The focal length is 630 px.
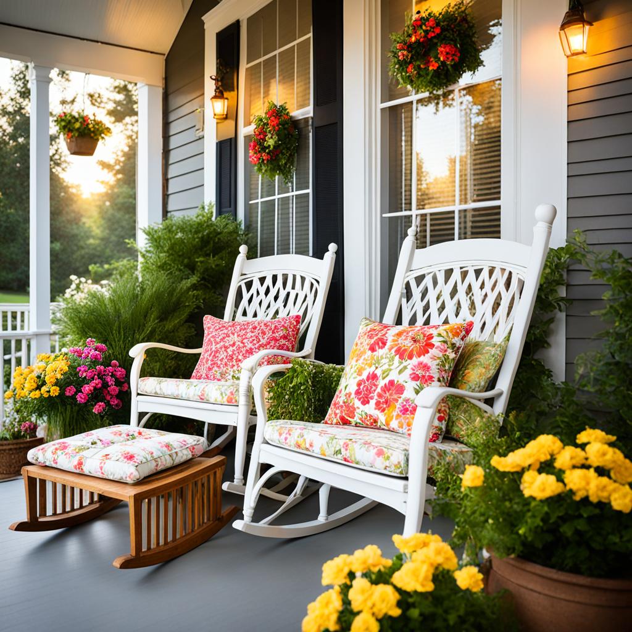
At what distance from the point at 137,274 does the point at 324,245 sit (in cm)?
164

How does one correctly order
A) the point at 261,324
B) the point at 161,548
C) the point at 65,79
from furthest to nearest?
1. the point at 65,79
2. the point at 261,324
3. the point at 161,548

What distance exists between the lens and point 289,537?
241cm

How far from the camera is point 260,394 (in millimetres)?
2420

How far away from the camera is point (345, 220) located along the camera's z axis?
11.5ft

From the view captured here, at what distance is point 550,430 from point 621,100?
1234 millimetres

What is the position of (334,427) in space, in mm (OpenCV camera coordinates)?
(68, 401, 2281)

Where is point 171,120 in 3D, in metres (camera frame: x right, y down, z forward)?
(-1.18, -1.60, 5.18)

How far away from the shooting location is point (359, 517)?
2.73 metres

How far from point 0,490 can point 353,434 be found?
6.80 feet

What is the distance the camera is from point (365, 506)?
2.74 metres

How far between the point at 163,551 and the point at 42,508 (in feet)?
2.02

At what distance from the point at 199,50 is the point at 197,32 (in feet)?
0.54

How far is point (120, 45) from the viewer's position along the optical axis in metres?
4.93

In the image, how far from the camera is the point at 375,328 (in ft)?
8.12

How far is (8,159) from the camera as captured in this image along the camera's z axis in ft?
38.6

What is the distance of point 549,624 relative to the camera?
130 centimetres

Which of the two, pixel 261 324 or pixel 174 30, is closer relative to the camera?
pixel 261 324

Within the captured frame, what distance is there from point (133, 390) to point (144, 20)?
10.3ft

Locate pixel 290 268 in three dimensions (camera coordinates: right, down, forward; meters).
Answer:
(-0.15, -0.27, 3.60)

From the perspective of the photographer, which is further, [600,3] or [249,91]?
[249,91]

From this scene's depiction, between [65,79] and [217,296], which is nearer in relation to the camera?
[217,296]

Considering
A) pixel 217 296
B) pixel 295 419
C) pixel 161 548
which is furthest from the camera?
pixel 217 296
